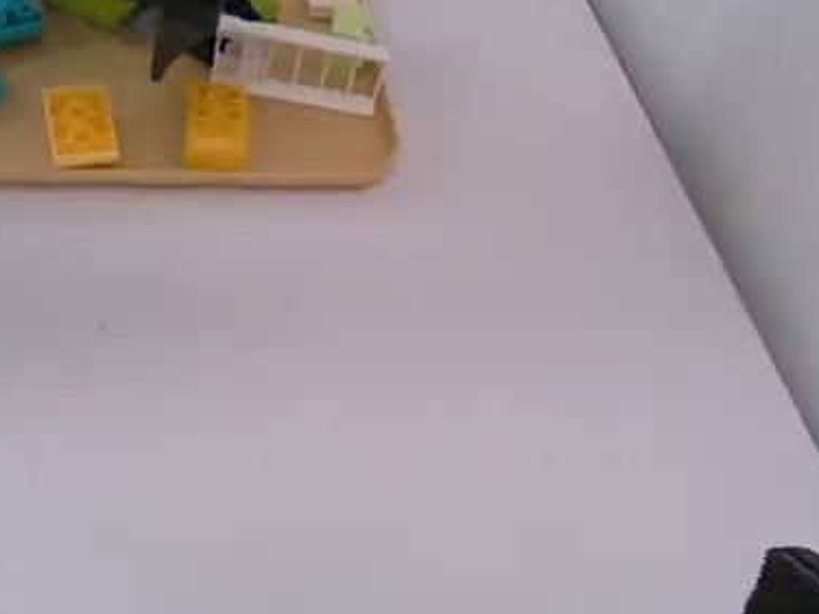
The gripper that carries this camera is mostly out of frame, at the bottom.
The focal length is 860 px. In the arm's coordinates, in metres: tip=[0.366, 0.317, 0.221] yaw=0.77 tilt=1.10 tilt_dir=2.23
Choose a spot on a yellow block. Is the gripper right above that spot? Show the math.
Yellow block: pixel (79, 112)
Going straight down, the gripper lands: below the image
Error right in the image ≈ -0.092 m
Error up in the image ≈ 0.305 m
Image right, in the arm's axes = (cos(yaw), sin(yaw)) = (cos(0.77), sin(0.77)) = (0.718, 0.696)
Image up, in the arm's axes = (-sin(yaw), cos(yaw)) = (-0.696, 0.718)
Move = error right × image right + error up × image up = -0.092 × (0.718, 0.696) + 0.305 × (-0.696, 0.718) = (-0.278, 0.155) m
New position = tip + move = (0.366, 0.317) + (-0.278, 0.155) = (0.088, 0.472) m
Distance to move = √((-0.278)² + 0.155²) = 0.318 m
Lined up (within 0.02 m)? 0.318 ≥ 0.02, so no
